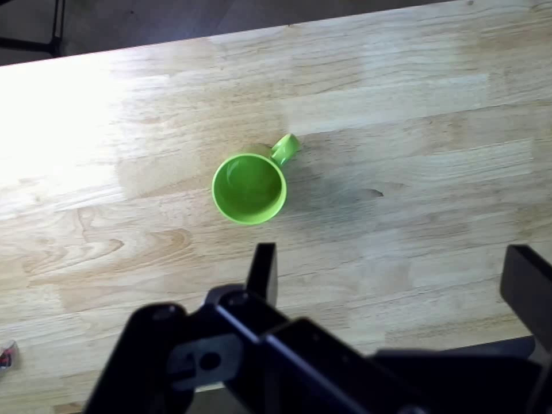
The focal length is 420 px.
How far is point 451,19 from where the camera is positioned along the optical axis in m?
0.52

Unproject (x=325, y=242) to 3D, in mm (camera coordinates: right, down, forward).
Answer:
(72, 52, 609)

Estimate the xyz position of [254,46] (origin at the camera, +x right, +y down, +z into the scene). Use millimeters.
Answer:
(-26, -201, 536)

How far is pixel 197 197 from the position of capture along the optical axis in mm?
593

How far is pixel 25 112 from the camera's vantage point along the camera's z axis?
0.56 metres

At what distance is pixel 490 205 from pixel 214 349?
1.898 feet

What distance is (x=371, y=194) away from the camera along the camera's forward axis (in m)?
0.59

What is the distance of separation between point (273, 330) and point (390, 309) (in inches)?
23.08

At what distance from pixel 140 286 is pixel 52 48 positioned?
816mm

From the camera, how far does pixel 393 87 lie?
546 millimetres

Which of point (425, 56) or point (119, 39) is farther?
point (119, 39)

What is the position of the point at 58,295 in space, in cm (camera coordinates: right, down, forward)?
(-31.1, 12.7, 63.7)

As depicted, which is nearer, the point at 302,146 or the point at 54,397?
the point at 302,146

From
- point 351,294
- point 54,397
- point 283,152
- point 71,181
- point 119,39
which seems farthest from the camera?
point 119,39

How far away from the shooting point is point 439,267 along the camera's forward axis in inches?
24.32

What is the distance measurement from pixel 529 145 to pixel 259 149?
377 mm

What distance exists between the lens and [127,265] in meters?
0.62

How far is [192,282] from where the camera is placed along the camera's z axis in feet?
2.06

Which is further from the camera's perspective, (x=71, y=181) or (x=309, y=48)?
(x=71, y=181)

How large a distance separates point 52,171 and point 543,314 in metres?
0.60

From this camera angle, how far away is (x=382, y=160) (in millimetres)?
573

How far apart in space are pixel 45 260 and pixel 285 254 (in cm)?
33.5

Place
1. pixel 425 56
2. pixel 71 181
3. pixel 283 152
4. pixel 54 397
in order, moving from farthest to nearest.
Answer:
pixel 54 397 → pixel 71 181 → pixel 425 56 → pixel 283 152
